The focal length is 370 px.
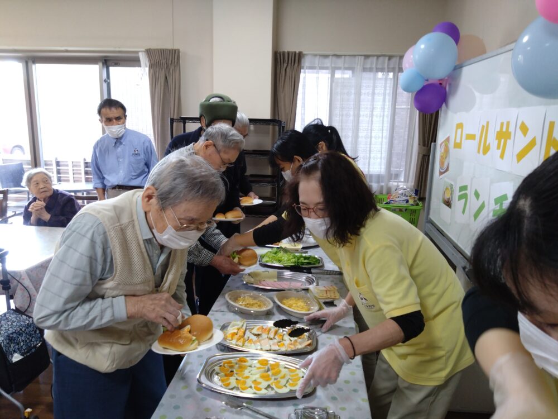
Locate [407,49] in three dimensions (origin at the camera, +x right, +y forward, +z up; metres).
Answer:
(1.52, 4.36, 1.88)

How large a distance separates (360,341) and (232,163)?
1.64 m

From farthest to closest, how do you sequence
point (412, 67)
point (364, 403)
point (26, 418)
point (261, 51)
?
point (261, 51)
point (412, 67)
point (26, 418)
point (364, 403)

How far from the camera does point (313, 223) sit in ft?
4.27

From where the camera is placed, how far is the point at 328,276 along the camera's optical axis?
211cm

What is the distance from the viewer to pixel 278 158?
2168 millimetres

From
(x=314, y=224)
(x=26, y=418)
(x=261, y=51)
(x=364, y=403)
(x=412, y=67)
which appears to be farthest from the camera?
(x=261, y=51)

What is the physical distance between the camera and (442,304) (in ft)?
4.04

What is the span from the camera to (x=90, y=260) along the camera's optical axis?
41.4 inches

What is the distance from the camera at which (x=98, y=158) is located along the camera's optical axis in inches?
147

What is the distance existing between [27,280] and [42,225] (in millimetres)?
1016

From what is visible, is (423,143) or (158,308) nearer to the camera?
(158,308)

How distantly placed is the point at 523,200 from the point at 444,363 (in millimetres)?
965

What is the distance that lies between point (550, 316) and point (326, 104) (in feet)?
14.1

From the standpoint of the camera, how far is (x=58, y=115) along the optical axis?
4.93 m

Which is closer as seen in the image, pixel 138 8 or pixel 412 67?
pixel 412 67

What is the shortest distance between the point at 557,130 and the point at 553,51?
0.33 m

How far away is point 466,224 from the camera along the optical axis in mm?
2418

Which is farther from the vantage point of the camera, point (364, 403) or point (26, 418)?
point (26, 418)

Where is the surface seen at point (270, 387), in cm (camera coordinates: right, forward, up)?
(-3, 113, -55)

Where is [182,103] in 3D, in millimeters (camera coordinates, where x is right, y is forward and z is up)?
(-1224, 4680, 1337)

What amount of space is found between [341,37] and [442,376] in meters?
4.12

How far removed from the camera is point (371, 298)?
125 centimetres
